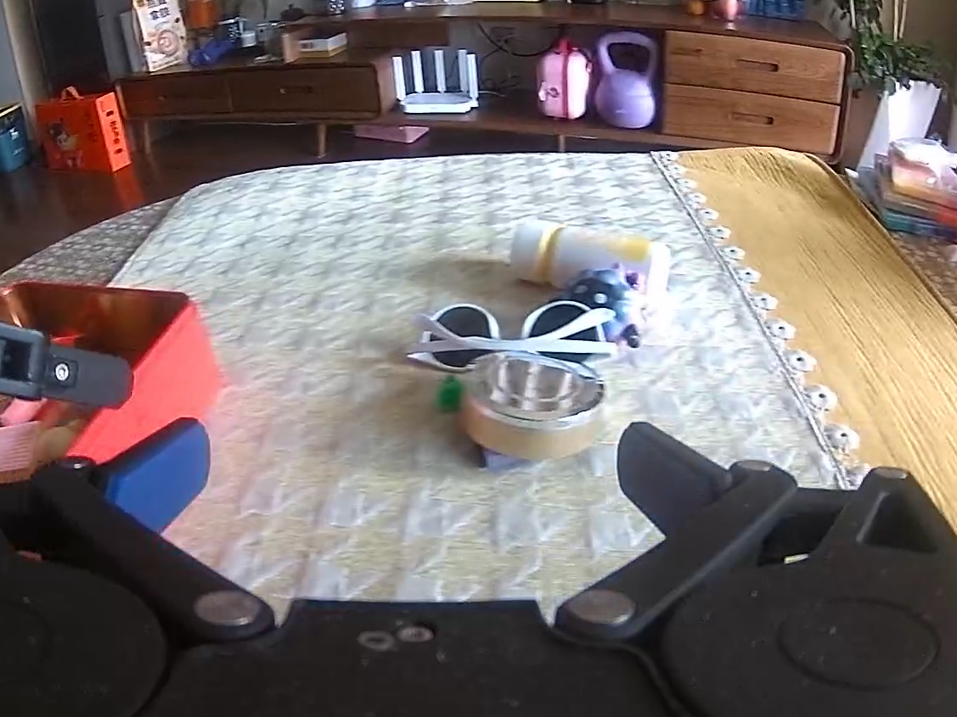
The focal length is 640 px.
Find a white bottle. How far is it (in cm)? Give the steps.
Location: (549, 253)
Endpoints: (511, 248), (669, 271)
Span in pixels = √((669 - 511)² + (271 - 248)²) = 160 px
True span ≈ 11.0 cm
Distance = focal length · true span / span in pixels = 640 · 11.0 / 160 = 44.0 cm
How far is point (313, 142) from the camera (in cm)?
217.3
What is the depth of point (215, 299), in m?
0.48
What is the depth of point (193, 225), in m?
0.58
